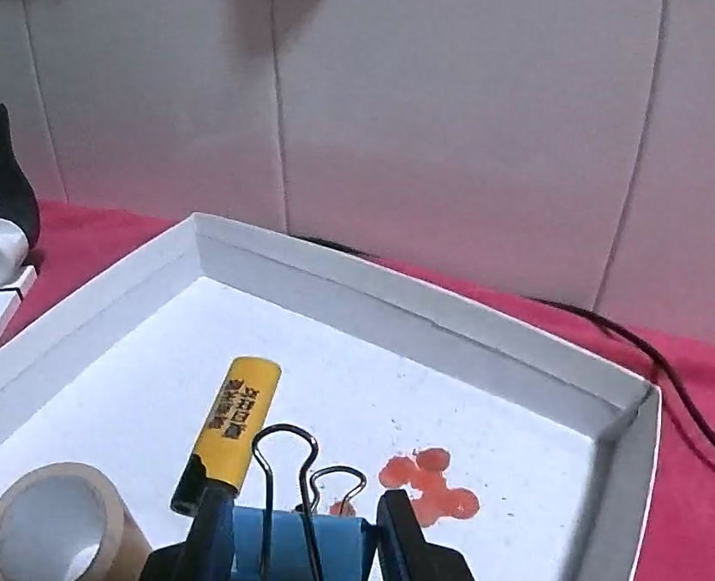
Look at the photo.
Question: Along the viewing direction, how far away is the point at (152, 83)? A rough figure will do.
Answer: Maybe 30 centimetres.

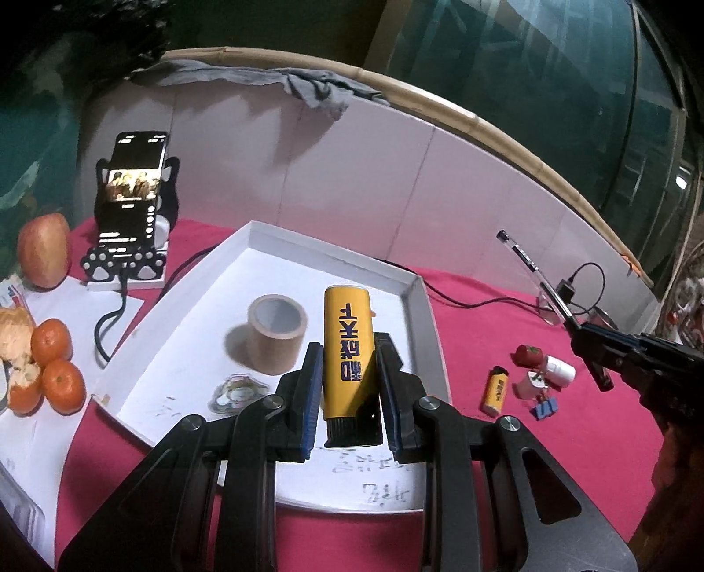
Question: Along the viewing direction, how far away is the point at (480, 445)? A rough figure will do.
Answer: Maybe 6 centimetres.

